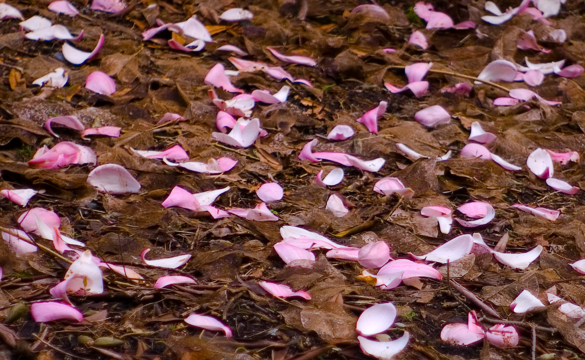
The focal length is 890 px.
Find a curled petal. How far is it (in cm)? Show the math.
Pixel: (113, 179)
Endpoints: (88, 175), (140, 186)
Span in pixels = √((140 - 88)² + (186 - 175)²) = 53 px
Real span ≈ 6.5 cm
Distance = focal length × real span / span in pixels = 890 × 6.5 / 53 = 109.2 cm
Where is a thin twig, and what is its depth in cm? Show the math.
Pixel: (461, 76)
Endpoints: (390, 67), (509, 90)
Span in pixels = √((509 - 390)² + (90 - 67)²) = 121 px
Real span ≈ 19.8 cm
Distance = focal length × real span / span in pixels = 890 × 19.8 / 121 = 145.6 cm
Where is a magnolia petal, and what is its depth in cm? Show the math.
Pixel: (449, 250)
Endpoints: (417, 259), (472, 242)
Span in pixels = √((472 - 417)² + (259 - 242)²) = 58 px
Real span ≈ 6.7 cm
Distance = focal length × real span / span in pixels = 890 × 6.7 / 58 = 102.8 cm
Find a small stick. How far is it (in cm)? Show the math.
Pixel: (473, 299)
Endpoints: (448, 280), (500, 318)
Span in pixels = √((500 - 448)² + (318 - 280)²) = 64 px
Real span ≈ 6.9 cm
Distance = focal length × real span / span in pixels = 890 × 6.9 / 64 = 96.0 cm
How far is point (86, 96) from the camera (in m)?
1.275
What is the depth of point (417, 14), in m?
1.649
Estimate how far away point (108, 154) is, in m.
1.135
